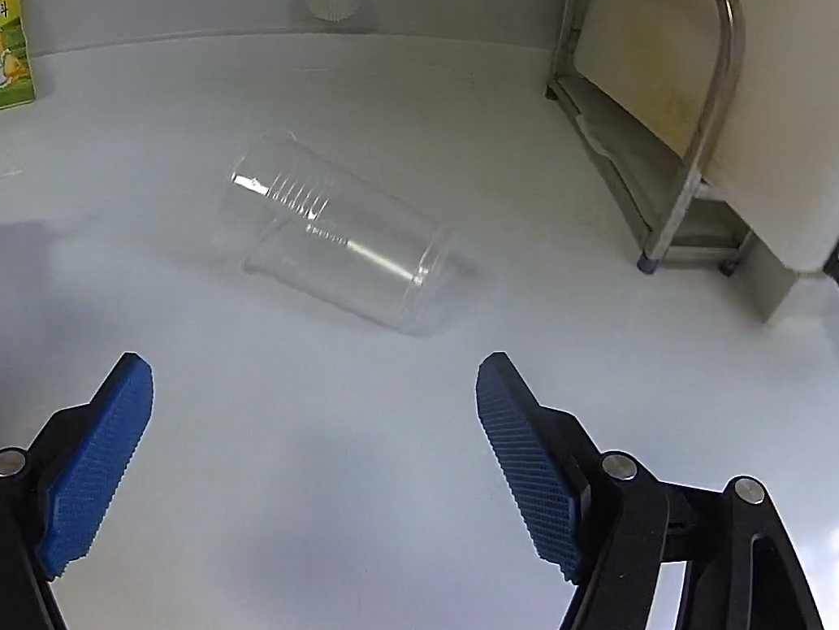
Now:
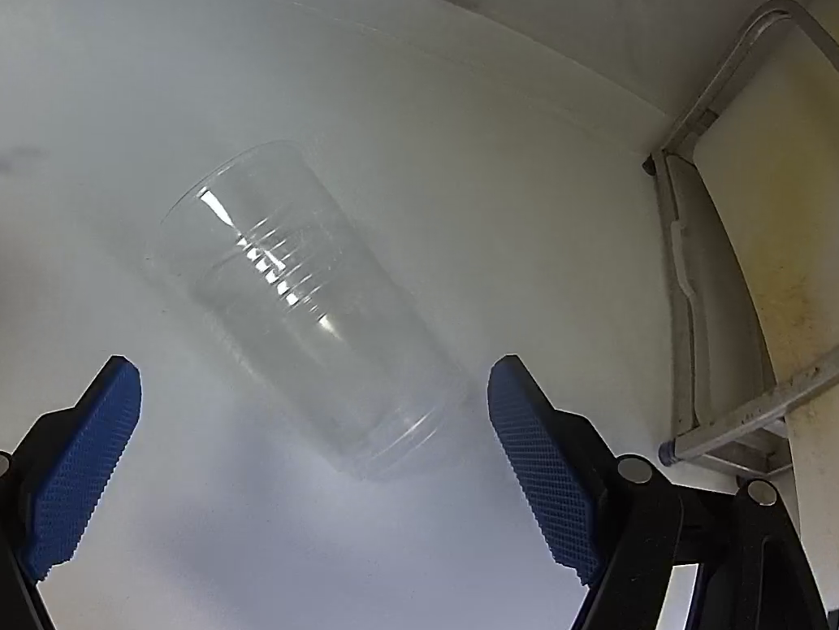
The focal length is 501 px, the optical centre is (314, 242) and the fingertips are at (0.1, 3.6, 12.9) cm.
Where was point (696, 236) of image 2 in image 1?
[598, 118]
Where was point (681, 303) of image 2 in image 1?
[604, 163]
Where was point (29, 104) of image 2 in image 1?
[70, 192]
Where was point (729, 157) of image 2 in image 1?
[598, 52]
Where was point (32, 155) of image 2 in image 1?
[91, 220]
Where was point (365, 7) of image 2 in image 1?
[291, 57]
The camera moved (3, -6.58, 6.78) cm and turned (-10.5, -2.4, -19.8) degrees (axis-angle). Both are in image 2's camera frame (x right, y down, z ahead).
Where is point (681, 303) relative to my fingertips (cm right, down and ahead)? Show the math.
Same point in image 1: (604, 163)
Lens distortion: too large to triangulate
Estimated depth ≈ 21.4 cm
Right of the camera ≈ 19.7 cm
Down from the camera ≈ 3.3 cm
From the fingertips = (right, down, depth) − fingertips = (19.7, 3.3, 21.4) − (0.1, 3.6, 12.9) = (19.6, -0.3, 8.5) cm
Between the fingers? no
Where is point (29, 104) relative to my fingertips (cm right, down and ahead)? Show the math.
Same point in image 1: (70, 192)
Lens distortion: too large to triangulate
Estimated depth ≈ 23.2 cm
Right of the camera ≈ -15.4 cm
Down from the camera ≈ -7.4 cm
From the fingertips = (right, down, depth) − fingertips = (-15.4, -7.4, 23.2) − (0.1, 3.6, 12.9) = (-15.5, -11.0, 10.3) cm
Between the fingers? no
